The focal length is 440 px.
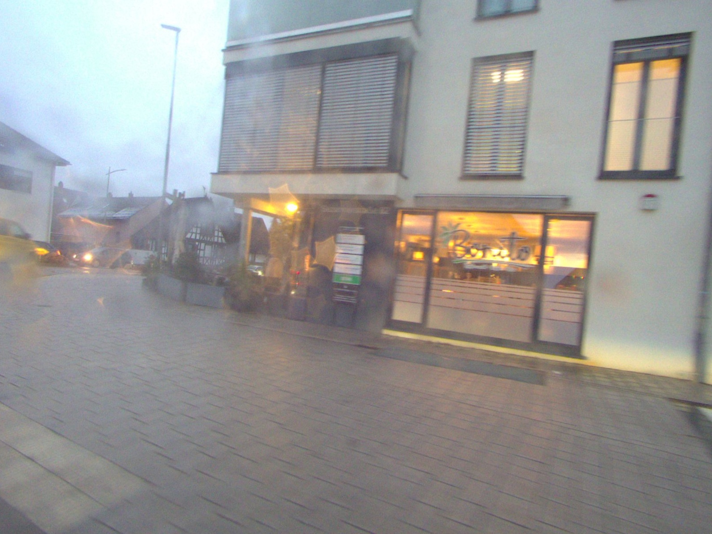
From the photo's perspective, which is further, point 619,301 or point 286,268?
point 286,268

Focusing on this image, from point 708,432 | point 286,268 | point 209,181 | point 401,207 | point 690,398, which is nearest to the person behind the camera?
point 690,398

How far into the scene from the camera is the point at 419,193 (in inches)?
381

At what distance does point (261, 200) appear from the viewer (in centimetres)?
1168

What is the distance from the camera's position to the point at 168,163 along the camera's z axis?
14.3 metres

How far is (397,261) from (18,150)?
3488 centimetres

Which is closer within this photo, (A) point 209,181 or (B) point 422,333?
(B) point 422,333

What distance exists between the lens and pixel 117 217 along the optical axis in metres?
57.2

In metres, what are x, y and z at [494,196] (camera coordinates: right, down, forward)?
(2.73, -1.33, 8.88)

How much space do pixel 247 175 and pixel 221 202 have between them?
107 cm

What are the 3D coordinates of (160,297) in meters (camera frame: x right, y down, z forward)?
(-5.60, 0.82, 12.28)

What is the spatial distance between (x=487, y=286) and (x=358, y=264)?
2822 mm

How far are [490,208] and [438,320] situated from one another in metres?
2.47

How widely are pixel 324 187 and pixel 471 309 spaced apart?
13.5ft

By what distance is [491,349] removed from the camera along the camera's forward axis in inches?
353

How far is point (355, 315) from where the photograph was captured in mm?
10129

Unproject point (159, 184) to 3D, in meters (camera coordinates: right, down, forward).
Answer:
(-6.43, -2.58, 14.14)

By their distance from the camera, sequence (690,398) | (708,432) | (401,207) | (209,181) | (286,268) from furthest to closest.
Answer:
(286,268) > (209,181) > (401,207) > (708,432) > (690,398)

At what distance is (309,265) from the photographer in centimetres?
1059

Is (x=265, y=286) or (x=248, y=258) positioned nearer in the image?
(x=248, y=258)

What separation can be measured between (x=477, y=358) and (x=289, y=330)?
3890mm

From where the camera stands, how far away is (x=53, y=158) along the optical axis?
112 feet

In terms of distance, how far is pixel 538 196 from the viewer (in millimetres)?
8636
